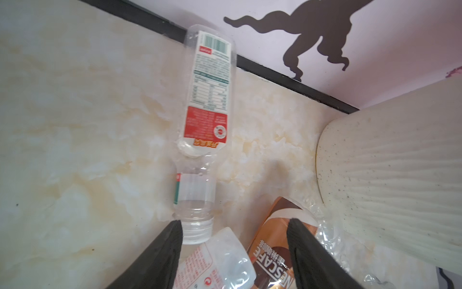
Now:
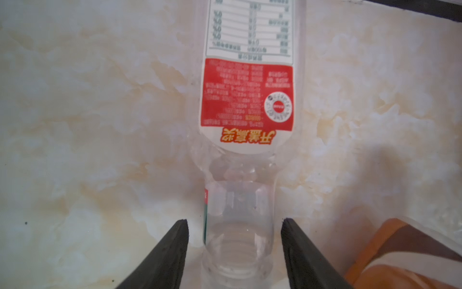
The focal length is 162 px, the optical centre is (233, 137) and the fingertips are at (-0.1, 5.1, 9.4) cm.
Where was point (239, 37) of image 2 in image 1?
[204, 98]
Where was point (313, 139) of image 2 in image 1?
[240, 153]
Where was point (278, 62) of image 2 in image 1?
[221, 112]
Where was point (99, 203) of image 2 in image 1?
[88, 189]
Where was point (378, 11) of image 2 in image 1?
[275, 87]
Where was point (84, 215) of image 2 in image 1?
[73, 198]
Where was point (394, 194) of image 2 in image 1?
[282, 187]
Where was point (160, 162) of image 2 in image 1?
[141, 161]
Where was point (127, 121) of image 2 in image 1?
[119, 131]
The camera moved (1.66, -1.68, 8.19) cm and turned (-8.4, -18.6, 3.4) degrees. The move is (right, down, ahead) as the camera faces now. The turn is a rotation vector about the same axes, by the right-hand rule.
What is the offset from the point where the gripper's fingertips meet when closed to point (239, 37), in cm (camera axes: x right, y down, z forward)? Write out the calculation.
Same point in image 1: (204, 98)
Lens distortion: small
With the camera's turn undone = (204, 98) rotated by (8.4, 18.6, -3.4) degrees = (254, 72)
Shift in y = 72 - 37 = 35 px
Pixels from centre = 72 - 137 = -65 px
Depth = (focal length * move down - pixels from centre * move ahead) / shift = (162 * (-1.68) - (-65) * 8.19) / 35 = (-272.16 - (-532.35)) / 35 = 260.19 / 35 = 7.4 cm
Right of the camera: about 0.3 cm
Down from the camera: about -4.3 cm
From the fingertips = (right, down, depth) - fingertips = (0.3, -4.3, 7.4) - (-0.1, 5.1, 9.4) = (0.4, -9.4, -2.0) cm
If I closed now, would that point be between the fingertips? no
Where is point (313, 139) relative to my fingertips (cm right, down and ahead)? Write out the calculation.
Same point in image 1: (240, 153)
Lens distortion: small
With the camera's turn undone = (240, 153) rotated by (8.4, 18.6, -3.4) degrees = (296, 127)
Shift in x = 296 - 313 = -17 px
Pixels from centre = 296 - 233 = 63 px
Depth = (focal length * move right - pixels from centre * move ahead) / shift = (162 * 1.66 - 63 * 8.19) / (-17) = (268.92 - 515.97) / (-17) = -247.05 / (-17) = 14.5 cm
Right of the camera = (x - centre x) * depth / focal length = (313 - 233) * 14.5 / 162 = 7.2 cm
Down from the camera = (y - centre y) * depth / focal length = (139 - 137) * 14.5 / 162 = 0.2 cm
From the fingertips = (right, down, depth) - fingertips = (7.2, 0.2, 14.5) - (-0.1, 5.1, 9.4) = (7.3, -4.9, 5.1) cm
If I closed now, would that point be between the fingertips? no
